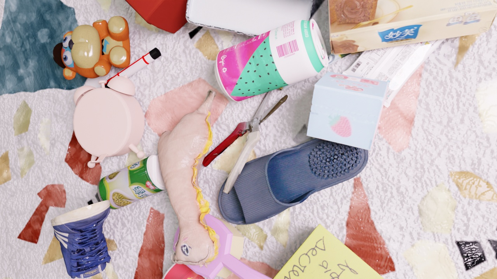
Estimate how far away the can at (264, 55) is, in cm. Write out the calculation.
Endpoints: (217, 81), (323, 40)
Physical span ≈ 17.9 cm
Span in the image = sqrt((323 - 217)^2 + (81 - 40)^2) = 114 px
Focal length ≈ 360 px
Distance = focal length * physical span / span in the image = 360 * 17.9 / 114 = 56.5 cm
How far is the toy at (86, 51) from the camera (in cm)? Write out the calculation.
Endpoints: (54, 60), (129, 40)
Physical span ≈ 15.2 cm
Span in the image = sqrt((129 - 54)^2 + (60 - 40)^2) = 78 px
Distance = focal length * physical span / span in the image = 360 * 15.2 / 78 = 70.2 cm
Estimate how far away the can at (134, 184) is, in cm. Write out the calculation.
Endpoints: (95, 196), (160, 168)
Physical span ≈ 12.9 cm
Span in the image = sqrt((160 - 95)^2 + (196 - 168)^2) = 71 px
Distance = focal length * physical span / span in the image = 360 * 12.9 / 71 = 65.4 cm
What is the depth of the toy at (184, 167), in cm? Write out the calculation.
Endpoints: (208, 91), (211, 260)
Physical span ≈ 27.5 cm
Span in the image = sqrt((211 - 208)^2 + (260 - 91)^2) = 169 px
Distance = focal length * physical span / span in the image = 360 * 27.5 / 169 = 58.6 cm
